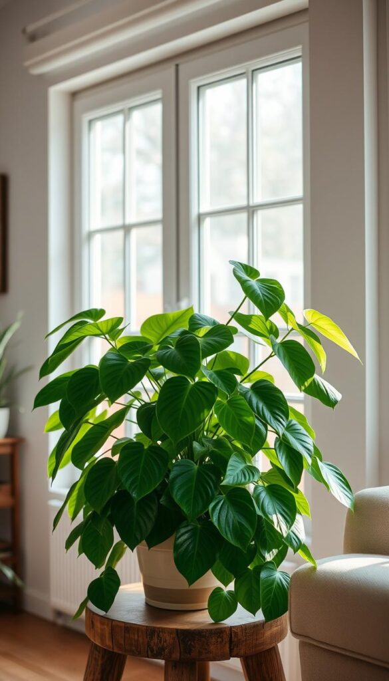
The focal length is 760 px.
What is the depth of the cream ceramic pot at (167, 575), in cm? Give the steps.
Edges: (142, 583), (220, 583)
Physical size ≈ 16.9 cm
Apparent size = 220 - 142 = 78 px
Depth = focal length × physical size / apparent size = 760 × 16.9 / 78 = 164.7 cm
